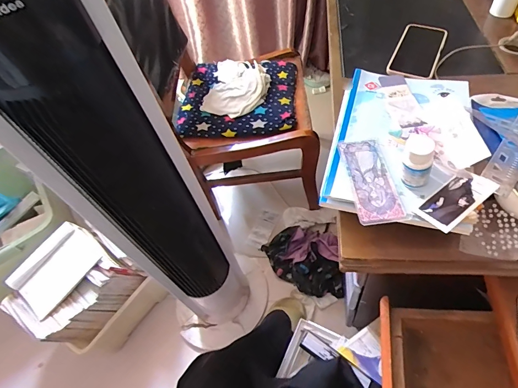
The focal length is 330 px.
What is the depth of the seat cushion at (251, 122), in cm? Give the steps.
Edge pixels: (178, 108), (294, 105)
True size ≈ 38.6 cm
Size in the image = √((294 - 178)² + (108 - 105)²) = 116 px
Distance from the camera = focal length · true size / size in the image = 330 · 38.6 / 116 = 109.8 cm
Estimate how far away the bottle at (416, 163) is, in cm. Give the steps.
Edge pixels: (421, 134), (414, 188)
True size ≈ 6.4 cm
Size in the image = √((421 - 414)² + (188 - 134)²) = 54 px
Distance from the camera = focal length · true size / size in the image = 330 · 6.4 / 54 = 39.1 cm
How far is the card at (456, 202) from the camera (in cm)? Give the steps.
Edge pixels: (429, 223), (482, 176)
True size ≈ 8.1 cm
Size in the image = √((482 - 429)² + (223 - 176)²) = 71 px
Distance from the camera = focal length · true size / size in the image = 330 · 8.1 / 71 = 37.6 cm
